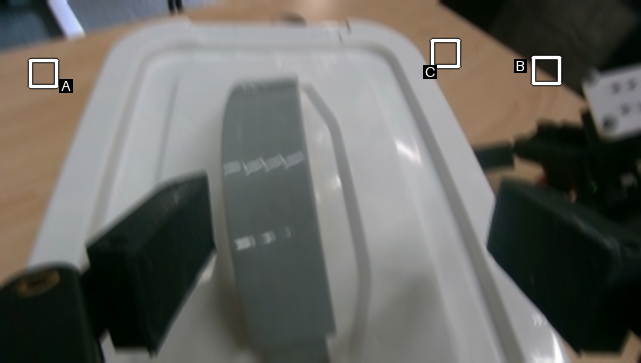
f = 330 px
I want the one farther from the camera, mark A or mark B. Mark B is the more distant one.
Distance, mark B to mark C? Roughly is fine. The distance is about 994 millimeters.
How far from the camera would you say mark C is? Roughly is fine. Estimated at 438 millimeters.
